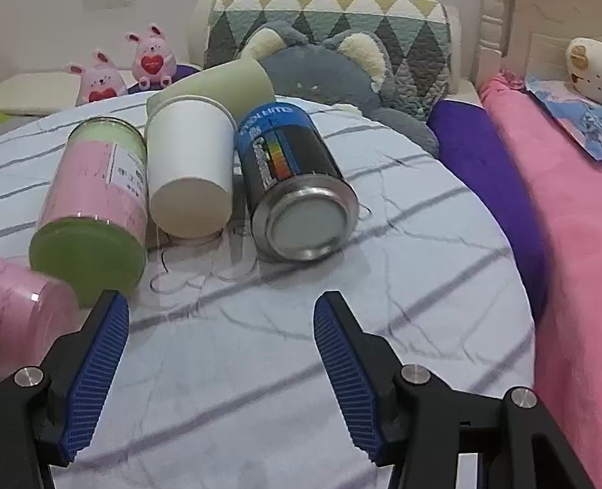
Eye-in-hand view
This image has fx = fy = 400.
Prompt: Estimate, in the real 3D scene, the distance from the surface at (357, 265) to the surface at (365, 315). Report lengths in centimeters.
Response: 4.0

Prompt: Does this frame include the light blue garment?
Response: No

Prompt: So how far away from us is the cup seen at (1, 306) in this picture, in centimeters? It may not be in the frame, in which case answer 'absent'.
Response: 13.5

